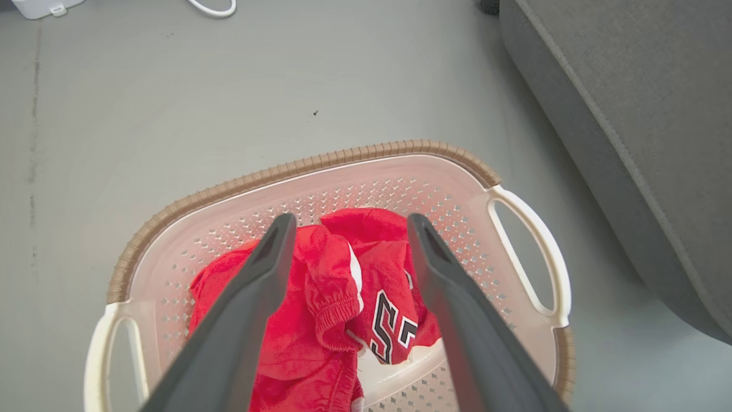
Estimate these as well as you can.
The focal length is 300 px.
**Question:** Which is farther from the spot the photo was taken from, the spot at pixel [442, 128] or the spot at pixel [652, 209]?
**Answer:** The spot at pixel [442, 128].

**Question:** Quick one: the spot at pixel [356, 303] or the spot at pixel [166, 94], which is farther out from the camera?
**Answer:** The spot at pixel [166, 94].

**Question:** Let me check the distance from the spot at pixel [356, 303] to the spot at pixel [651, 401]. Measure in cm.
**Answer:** 42 cm.

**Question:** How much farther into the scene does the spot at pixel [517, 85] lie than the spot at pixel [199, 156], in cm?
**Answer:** 11 cm.

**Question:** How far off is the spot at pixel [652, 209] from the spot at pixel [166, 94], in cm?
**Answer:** 62 cm.

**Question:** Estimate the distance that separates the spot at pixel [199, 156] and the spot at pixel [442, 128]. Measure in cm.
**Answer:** 34 cm.

